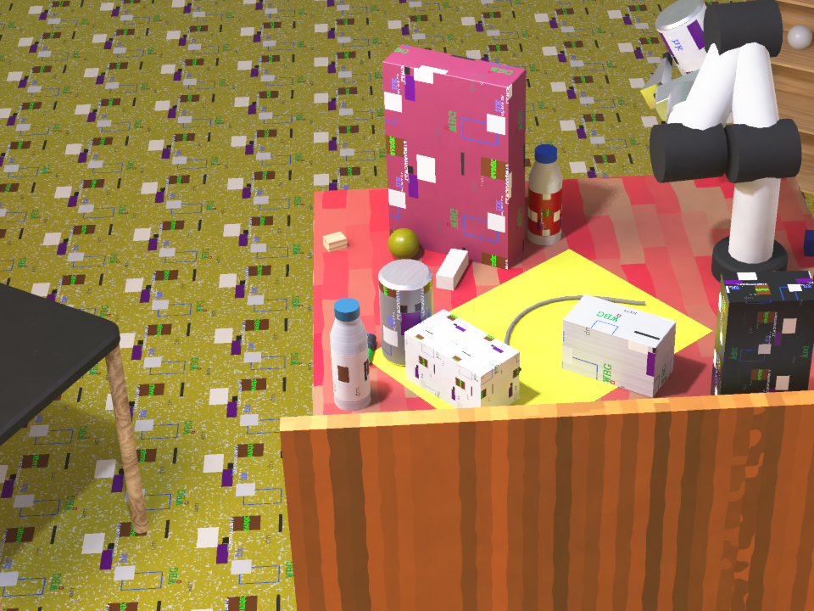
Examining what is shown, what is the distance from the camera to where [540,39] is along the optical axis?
4813 millimetres

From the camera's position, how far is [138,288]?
3.852 m

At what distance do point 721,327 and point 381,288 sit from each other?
0.408m

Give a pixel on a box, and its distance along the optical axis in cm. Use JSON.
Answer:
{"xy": [618, 345], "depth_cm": 203.9}

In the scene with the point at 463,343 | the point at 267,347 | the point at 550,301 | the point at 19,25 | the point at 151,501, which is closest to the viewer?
the point at 463,343

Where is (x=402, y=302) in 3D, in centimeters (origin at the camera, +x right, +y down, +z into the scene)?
(-0.6, -0.4, 206.0)

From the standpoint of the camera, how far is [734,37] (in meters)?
2.140

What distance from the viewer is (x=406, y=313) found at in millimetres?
2069

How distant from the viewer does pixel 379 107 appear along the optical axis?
14.816 ft

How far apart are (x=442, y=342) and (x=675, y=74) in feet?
9.021

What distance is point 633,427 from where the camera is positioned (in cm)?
156.7

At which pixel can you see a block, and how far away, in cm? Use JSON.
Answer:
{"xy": [335, 242], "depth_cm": 233.3}

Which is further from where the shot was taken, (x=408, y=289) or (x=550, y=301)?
(x=550, y=301)

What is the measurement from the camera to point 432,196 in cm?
228.1

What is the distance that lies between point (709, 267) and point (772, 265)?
0.094 metres

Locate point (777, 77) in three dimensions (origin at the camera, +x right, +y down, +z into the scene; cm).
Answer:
(90.7, -55.7, 416.8)

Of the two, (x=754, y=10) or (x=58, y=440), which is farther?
(x=58, y=440)

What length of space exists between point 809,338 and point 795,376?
0.055 m

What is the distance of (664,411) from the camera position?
1558 mm
